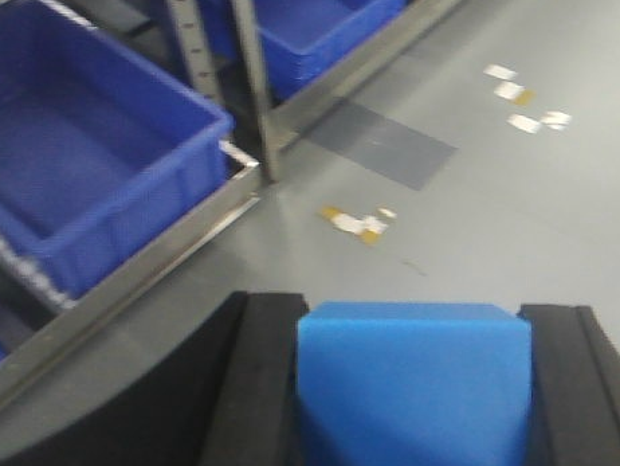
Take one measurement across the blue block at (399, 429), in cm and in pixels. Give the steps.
Physical size: about 3.5 cm
Edge pixels: (302, 428), (525, 431)
Apparent size = sqrt((525 - 302)^2 + (431 - 428)^2) = 223 px
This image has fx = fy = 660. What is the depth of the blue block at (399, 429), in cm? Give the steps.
Distance from the camera = focal length * physical size / apparent size = 660 * 3.5 / 223 = 10.4 cm
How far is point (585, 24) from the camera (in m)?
1.91
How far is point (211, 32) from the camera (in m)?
1.45
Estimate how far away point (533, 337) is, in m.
0.11
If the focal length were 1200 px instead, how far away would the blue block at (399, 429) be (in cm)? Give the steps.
Distance from the camera = focal length * physical size / apparent size = 1200 * 3.5 / 223 = 18.8 cm
